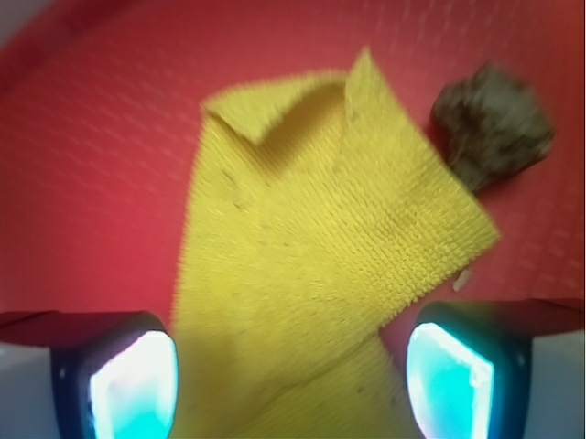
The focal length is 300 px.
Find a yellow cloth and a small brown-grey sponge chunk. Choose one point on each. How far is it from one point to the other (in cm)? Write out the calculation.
Yellow cloth: at (320, 265), depth ≈ 10.4 cm
Small brown-grey sponge chunk: at (492, 123), depth ≈ 8.0 cm
Gap in the image plane ≈ 6.2 cm
Depth gap = 10.4 - 8.0 = 2.4 cm
Total distance = √(gap in the image plane² + depth gap²) = √(6.2² + 2.4²) = 6.6 cm
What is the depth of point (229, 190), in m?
0.115
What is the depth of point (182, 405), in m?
0.108
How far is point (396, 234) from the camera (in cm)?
10.2
